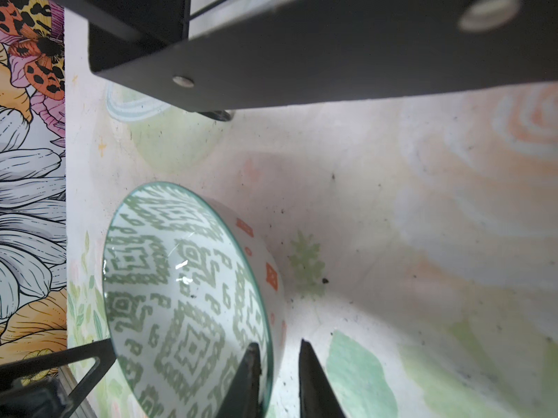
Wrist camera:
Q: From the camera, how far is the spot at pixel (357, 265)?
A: 0.113 m, roughly.
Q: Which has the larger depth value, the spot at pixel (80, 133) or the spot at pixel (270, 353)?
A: The spot at pixel (80, 133), by depth.
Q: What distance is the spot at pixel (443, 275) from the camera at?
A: Estimated at 0.093 m.
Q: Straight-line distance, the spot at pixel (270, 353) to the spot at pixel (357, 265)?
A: They're about 0.058 m apart.
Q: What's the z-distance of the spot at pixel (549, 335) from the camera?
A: 0.077 m from the camera.
